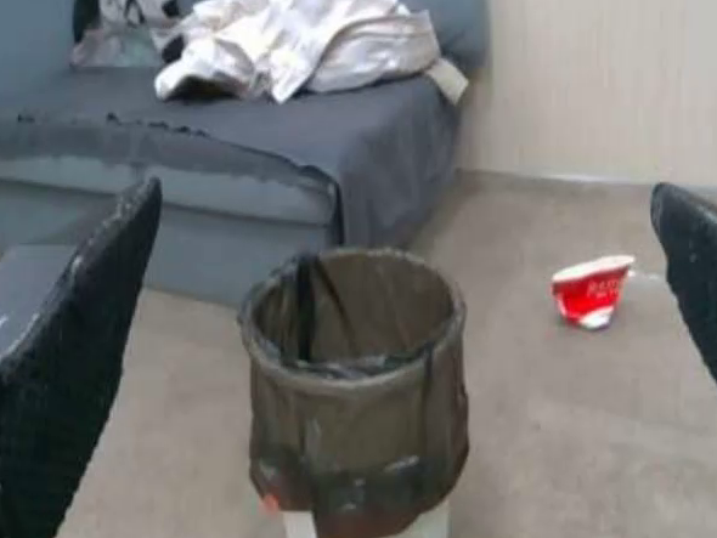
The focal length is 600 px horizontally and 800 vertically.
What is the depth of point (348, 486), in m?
0.570
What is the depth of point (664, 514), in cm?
72.7
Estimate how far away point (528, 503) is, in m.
0.765
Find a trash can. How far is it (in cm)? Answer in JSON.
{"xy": [357, 414], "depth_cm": 55.1}
